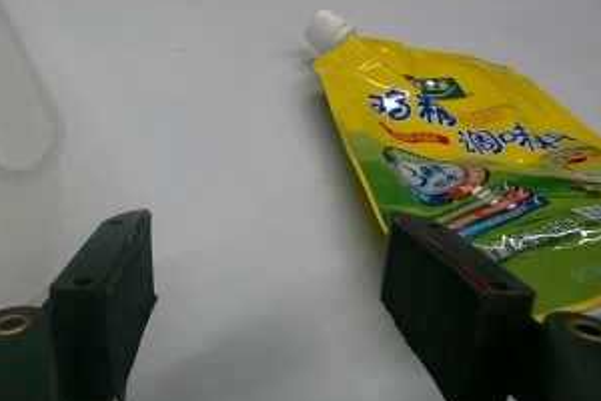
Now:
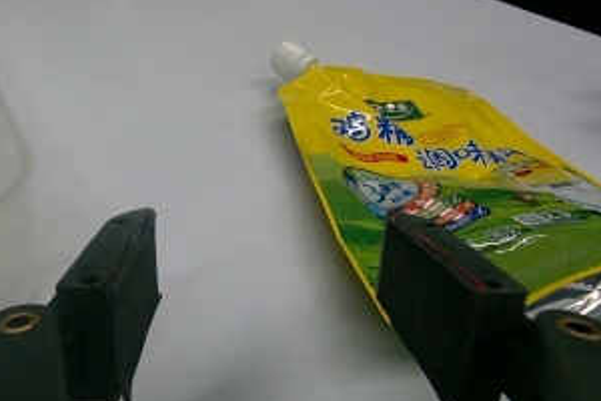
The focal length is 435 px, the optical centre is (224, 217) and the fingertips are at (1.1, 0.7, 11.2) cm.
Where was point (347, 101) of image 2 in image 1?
[386, 76]
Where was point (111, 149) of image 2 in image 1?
[136, 119]
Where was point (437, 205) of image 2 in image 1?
[486, 193]
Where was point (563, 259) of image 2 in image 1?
out of view
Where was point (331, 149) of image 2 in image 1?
[370, 127]
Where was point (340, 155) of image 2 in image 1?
[380, 134]
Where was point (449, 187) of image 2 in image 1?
[498, 173]
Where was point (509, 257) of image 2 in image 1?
[572, 254]
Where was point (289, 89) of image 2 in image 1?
[325, 61]
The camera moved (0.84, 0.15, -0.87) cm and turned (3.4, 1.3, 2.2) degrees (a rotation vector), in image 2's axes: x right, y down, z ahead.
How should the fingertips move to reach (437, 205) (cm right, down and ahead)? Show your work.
In image 1: (486, 193)
Lens distortion: small
Corrected for the turn = (486, 193) rotated by (-3.4, -1.3, -2.2) degrees = (472, 209)
Shift in x = 472 − 437 = 35 px
Pixels from centre = 472 − 224 = 248 px
Depth = (focal length × move right − pixels from centre × move ahead) ÷ shift = (435 × 0.84 − 248 × (-0.87)) ÷ 35 = (365.4 − (-215.76)) ÷ 35 = 581.16 ÷ 35 = 16.6 cm
Right of the camera = (x − centre x) × depth ÷ focal length = (437 − 224) × 16.6 ÷ 435 = 8.1 cm
Down from the camera = (y − centre y) × depth ÷ focal length = (205 − 217) × 16.6 ÷ 435 = -0.5 cm
Offset = (right, down, depth) − fingertips = (8.1, -0.5, 16.6) − (1.1, 0.7, 11.2) = (7.0, -1.2, 5.4) cm
Between the fingers? no
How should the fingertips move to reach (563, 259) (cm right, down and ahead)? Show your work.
In image 1: out of view, so can't triangulate
Estimated depth ≈ 12.3 cm
Right of the camera = (x − centre x) × depth ÷ focal length = (563 − 224) × 12.3 ÷ 435 = 9.6 cm
Down from the camera = (y − centre y) × depth ÷ focal length = (259 − 217) × 12.3 ÷ 435 = 1.2 cm
Offset = (right, down, depth) − fingertips = (9.6, 1.2, 12.3) − (1.1, 0.7, 11.2) = (8.5, 0.5, 1.1) cm
Between the fingers? no
